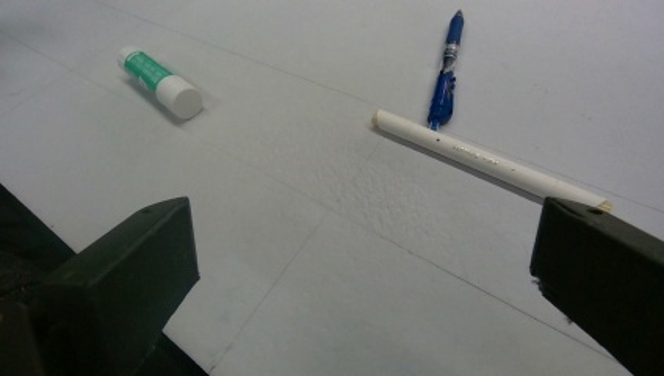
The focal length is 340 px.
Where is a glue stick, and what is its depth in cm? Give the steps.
Position in the image: (179, 96)
Opposite edges: (151, 91), (168, 70)
Apparent size = sqrt((168 - 151)**2 + (91 - 70)**2) = 27 px
Physical size ~ 2.1 cm
Distance from the camera = focal length * physical size / apparent size = 340 * 2.1 / 27 = 26.4 cm
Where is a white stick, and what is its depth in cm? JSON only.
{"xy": [497, 166], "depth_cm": 21.0}
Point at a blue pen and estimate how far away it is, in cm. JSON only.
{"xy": [440, 107], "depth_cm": 24.0}
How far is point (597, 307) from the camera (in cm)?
6.9
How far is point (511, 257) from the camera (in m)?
0.185
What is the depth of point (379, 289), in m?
0.183
